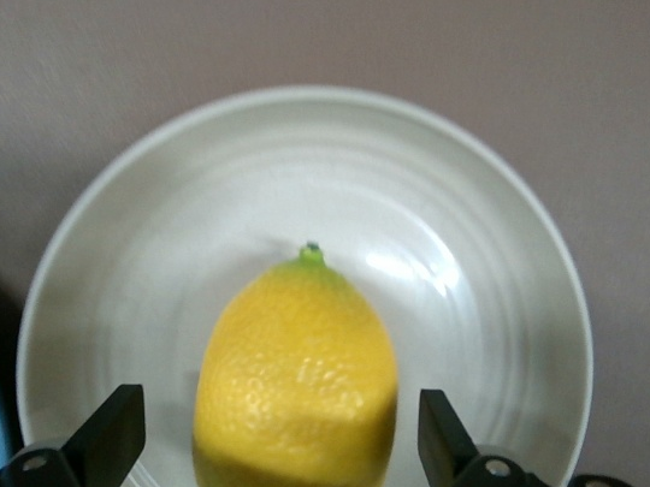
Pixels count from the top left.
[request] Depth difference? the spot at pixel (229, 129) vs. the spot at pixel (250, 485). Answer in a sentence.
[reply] How much farther the spot at pixel (229, 129) is than the spot at pixel (250, 485) from the camera: 1.2 in.
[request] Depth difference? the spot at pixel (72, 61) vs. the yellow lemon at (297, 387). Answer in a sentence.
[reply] How much farther the spot at pixel (72, 61) is than the yellow lemon at (297, 387) from the camera: 1.7 in.
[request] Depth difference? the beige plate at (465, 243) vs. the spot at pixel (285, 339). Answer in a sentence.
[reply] How much farther the beige plate at (465, 243) is than the spot at pixel (285, 339) from the camera: 1.6 in.
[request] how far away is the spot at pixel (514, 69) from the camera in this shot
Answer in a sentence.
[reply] Looking through the camera, the spot at pixel (514, 69) is about 7.2 in away.
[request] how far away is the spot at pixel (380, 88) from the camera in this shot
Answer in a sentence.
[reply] Judging by eye, the spot at pixel (380, 88) is 7.0 in from the camera.
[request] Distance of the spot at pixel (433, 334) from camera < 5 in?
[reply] no
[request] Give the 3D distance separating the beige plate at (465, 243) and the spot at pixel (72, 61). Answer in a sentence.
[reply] The vector from the beige plate at (465, 243) to the spot at pixel (72, 61) has a length of 6.3 in.
